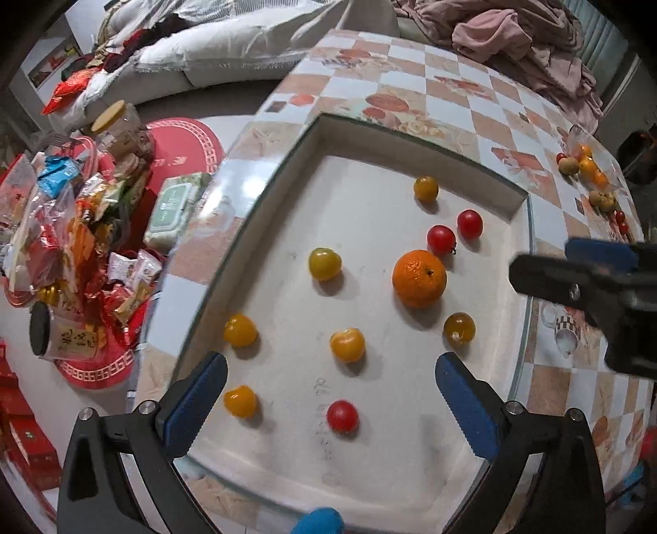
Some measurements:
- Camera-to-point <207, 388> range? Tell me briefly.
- Along the camera's viewing axis, point <207, 388> is 8.5cm out.
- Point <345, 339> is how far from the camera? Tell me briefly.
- Point <345, 339> has a depth from the camera of 14.8cm.
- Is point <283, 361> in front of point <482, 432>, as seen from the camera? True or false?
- False
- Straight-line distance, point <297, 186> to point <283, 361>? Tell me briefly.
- Taking depth into account, point <297, 186> and point <283, 361> are 14.2cm apart.
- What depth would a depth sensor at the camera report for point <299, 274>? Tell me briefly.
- In this image, the depth of point <299, 274> is roughly 18.0cm.
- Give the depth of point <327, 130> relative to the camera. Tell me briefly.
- Point <327, 130> is at a depth of 20.8cm.
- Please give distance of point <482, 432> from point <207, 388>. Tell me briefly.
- Between point <482, 432> and point <207, 388>, the distance is 10.2cm.
